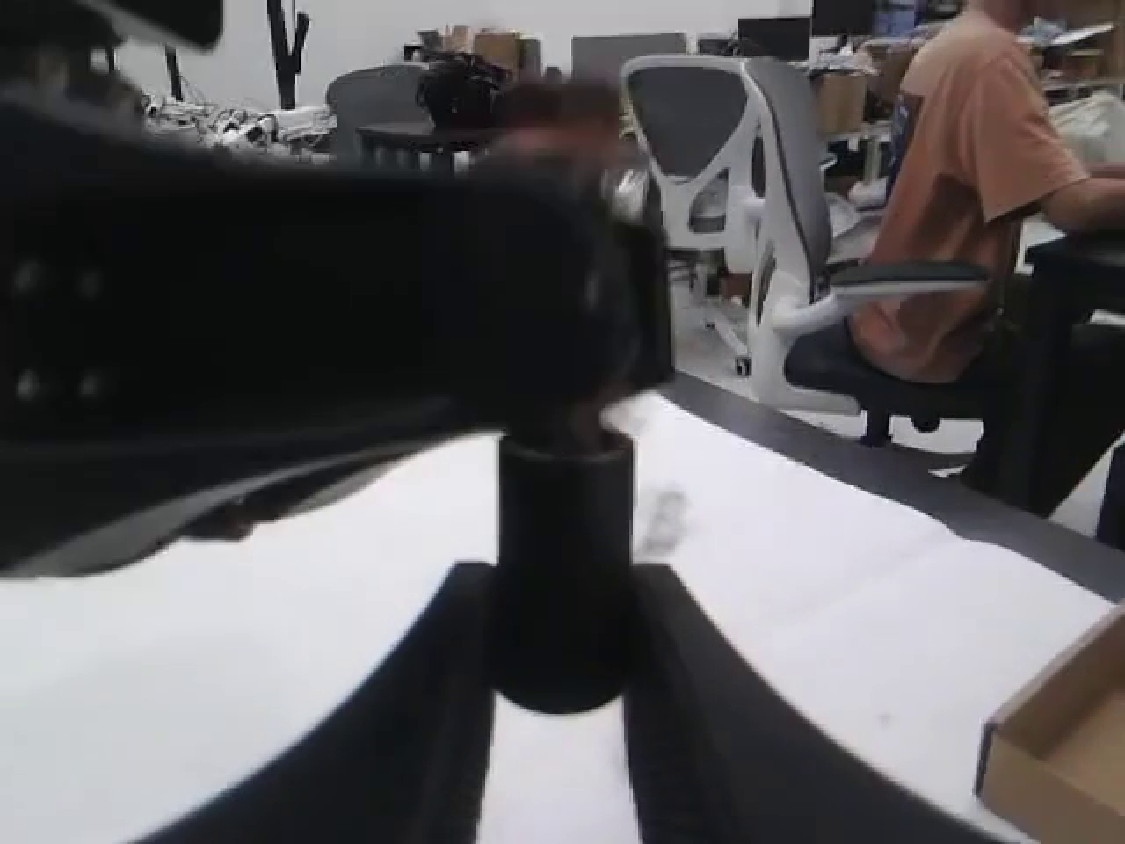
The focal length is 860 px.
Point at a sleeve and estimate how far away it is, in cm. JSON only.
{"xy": [563, 556], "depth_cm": 10.6}
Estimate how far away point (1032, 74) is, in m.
1.40
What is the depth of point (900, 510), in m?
0.60
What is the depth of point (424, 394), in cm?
9.7
